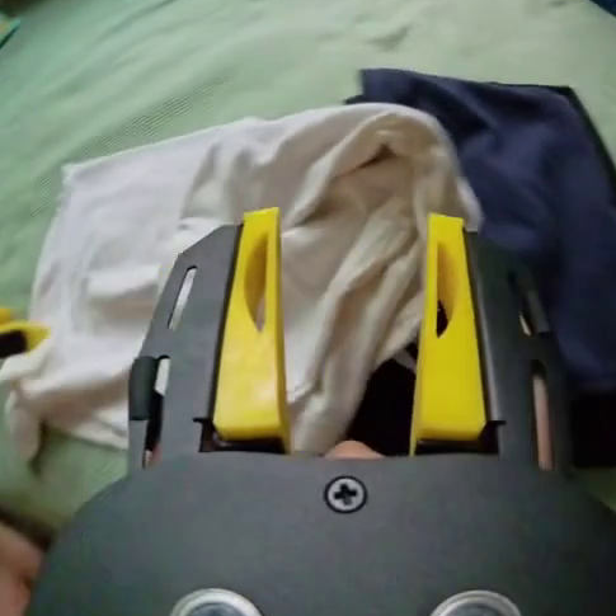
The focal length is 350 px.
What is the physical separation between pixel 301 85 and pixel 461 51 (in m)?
0.287

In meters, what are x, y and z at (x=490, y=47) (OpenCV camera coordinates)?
(0.311, -0.439, 0.443)

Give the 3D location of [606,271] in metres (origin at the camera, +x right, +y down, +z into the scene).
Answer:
(0.256, -0.018, 0.237)

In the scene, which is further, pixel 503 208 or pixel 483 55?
pixel 483 55

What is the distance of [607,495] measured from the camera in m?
0.260

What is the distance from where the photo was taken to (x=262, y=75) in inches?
18.71

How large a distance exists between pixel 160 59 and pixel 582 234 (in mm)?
744

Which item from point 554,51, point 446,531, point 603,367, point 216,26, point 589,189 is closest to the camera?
point 446,531

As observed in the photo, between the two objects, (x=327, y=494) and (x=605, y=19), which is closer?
(x=327, y=494)

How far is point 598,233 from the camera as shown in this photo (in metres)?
0.248

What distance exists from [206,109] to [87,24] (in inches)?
29.22

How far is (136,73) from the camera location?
1.765 ft

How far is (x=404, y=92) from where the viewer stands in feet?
0.942

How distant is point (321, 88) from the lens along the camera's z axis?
1.457ft

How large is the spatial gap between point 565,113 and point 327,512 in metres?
0.443

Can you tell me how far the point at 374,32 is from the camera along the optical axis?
492 mm

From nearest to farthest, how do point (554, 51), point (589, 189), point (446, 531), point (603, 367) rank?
1. point (446, 531)
2. point (603, 367)
3. point (589, 189)
4. point (554, 51)

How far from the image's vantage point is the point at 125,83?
1.737ft

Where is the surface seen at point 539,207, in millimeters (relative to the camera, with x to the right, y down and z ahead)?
(195, -77, 249)

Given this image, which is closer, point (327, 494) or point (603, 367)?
point (327, 494)

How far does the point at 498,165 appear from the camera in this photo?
0.883ft

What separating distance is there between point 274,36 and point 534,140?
1.664ft

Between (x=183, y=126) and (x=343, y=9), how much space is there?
425 millimetres
